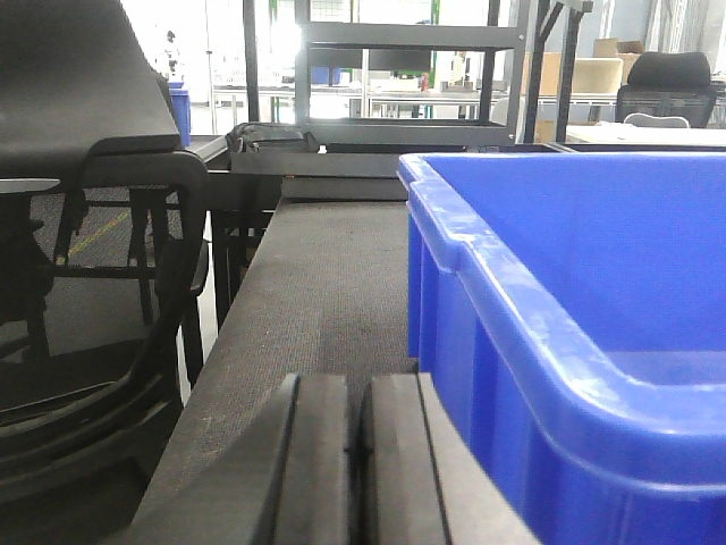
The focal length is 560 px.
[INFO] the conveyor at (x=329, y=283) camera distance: 63.3 centimeters
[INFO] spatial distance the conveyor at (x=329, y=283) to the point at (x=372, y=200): 39.8 centimeters
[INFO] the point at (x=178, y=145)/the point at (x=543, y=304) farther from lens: the point at (x=178, y=145)
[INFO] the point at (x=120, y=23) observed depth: 60.4 centimeters
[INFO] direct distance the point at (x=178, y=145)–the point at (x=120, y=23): 14.0 centimeters
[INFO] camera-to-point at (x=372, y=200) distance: 100.5 centimeters
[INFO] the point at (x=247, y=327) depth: 52.9 centimeters
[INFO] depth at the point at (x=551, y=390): 11.6 centimeters
